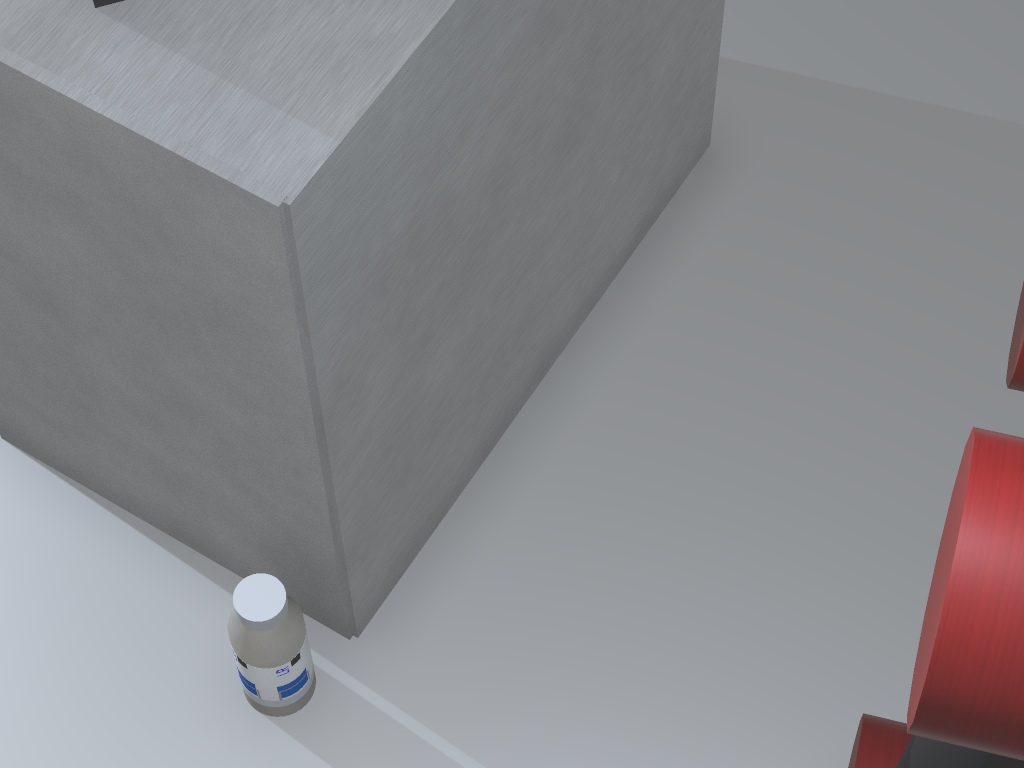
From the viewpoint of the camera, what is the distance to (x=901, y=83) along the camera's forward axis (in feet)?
5.475

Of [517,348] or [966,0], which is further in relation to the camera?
[966,0]

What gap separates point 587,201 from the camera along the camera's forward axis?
1.453 m

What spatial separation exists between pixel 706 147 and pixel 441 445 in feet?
1.120

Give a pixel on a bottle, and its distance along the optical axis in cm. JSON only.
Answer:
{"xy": [271, 647], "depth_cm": 135.4}

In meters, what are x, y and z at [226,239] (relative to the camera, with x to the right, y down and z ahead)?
(-0.133, -0.068, 1.114)

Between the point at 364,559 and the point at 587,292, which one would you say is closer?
the point at 364,559

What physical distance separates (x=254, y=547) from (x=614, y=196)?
316mm

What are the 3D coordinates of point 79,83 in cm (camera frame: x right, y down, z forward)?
(-19.9, -13.8, 109.5)

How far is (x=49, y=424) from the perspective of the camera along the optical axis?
145.8 cm

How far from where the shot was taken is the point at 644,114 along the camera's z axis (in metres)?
1.473

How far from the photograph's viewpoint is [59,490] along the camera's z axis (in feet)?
4.959

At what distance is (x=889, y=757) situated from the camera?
4.023 feet

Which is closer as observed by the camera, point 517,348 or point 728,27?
point 517,348

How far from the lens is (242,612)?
1.335 metres

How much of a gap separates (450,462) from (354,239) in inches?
13.11

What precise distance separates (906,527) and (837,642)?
92 mm

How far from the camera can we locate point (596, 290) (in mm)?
1563
